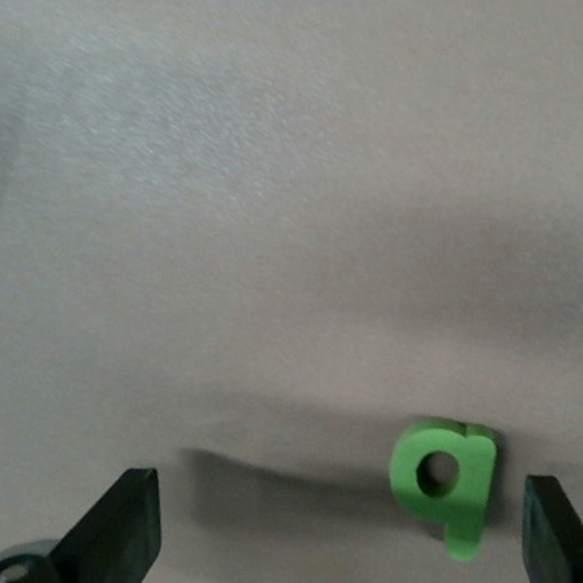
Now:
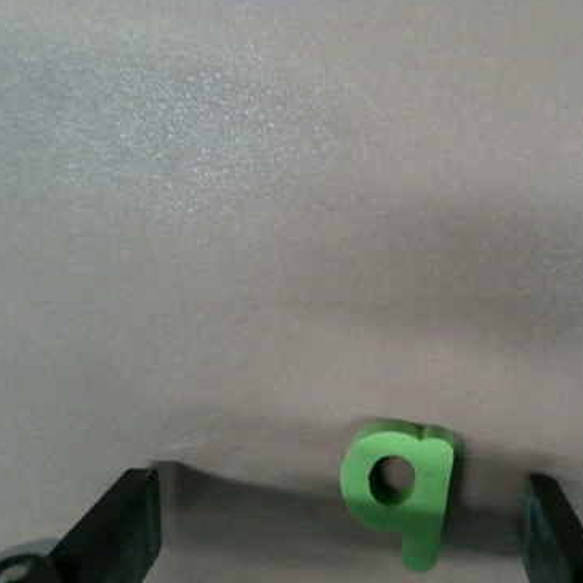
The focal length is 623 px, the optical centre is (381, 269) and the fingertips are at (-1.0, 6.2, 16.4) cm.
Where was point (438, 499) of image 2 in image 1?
[481, 491]
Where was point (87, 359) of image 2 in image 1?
[152, 359]
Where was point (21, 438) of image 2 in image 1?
[87, 431]
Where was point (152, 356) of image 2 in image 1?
[214, 356]
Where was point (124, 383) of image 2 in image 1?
[186, 381]
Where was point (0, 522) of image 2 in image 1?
[65, 510]
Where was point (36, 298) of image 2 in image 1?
[105, 301]
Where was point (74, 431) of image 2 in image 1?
[137, 426]
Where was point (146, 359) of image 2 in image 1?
[207, 359]
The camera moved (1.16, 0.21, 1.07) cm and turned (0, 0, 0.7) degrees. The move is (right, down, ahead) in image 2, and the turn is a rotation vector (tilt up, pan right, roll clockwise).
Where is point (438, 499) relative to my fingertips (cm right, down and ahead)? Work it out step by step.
Same point in image 1: (481, 491)
Lens distortion: small
With the camera's turn undone = (481, 491) rotated by (0, 0, -0.7) degrees = (484, 490)
Parallax in x = 484 - 438 = 46 px
Pixels from centre = 484 - 381 = 103 px
Depth = (focal length × move right - pixels from centre × move ahead) / parallax = (623 × 1.16 - 103 × 1.07) / 46 = (722.68 - 110.21) / 46 = 612.47 / 46 = 13.3 cm
Right of the camera = (x - centre x) × depth / focal length = (438 - 381) × 13.3 / 623 = 1.2 cm
Down from the camera = (y - centre y) × depth / focal length = (499 - 269) × 13.3 / 623 = 4.9 cm
Offset = (right, down, depth) - fingertips = (1.2, 4.9, 13.3) - (-1.0, 6.2, 16.4) = (2.2, -1.3, -3.1) cm
Between the fingers? maybe
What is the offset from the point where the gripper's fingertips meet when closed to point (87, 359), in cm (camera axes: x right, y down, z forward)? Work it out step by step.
Same point in image 1: (152, 359)
Lens distortion: small
With the camera's turn undone = (152, 359) rotated by (0, 0, -0.7) degrees = (153, 362)
Parallax in x = 153 - 87 = 66 px
Pixels from centre = 153 - 381 = -228 px
Depth = (focal length × move right - pixels from centre × move ahead) / parallax = (623 × 1.16 - (-228) × 1.07) / 66 = (722.68 - (-243.96)) / 66 = 966.64 / 66 = 14.6 cm
Right of the camera = (x - centre x) × depth / focal length = (87 - 381) × 14.6 / 623 = -6.9 cm
Down from the camera = (y - centre y) × depth / focal length = (359 - 269) × 14.6 / 623 = 2.1 cm
Offset = (right, down, depth) - fingertips = (-6.9, 2.1, 14.6) - (-1.0, 6.2, 16.4) = (-5.9, -4.1, -1.8) cm
Between the fingers? no
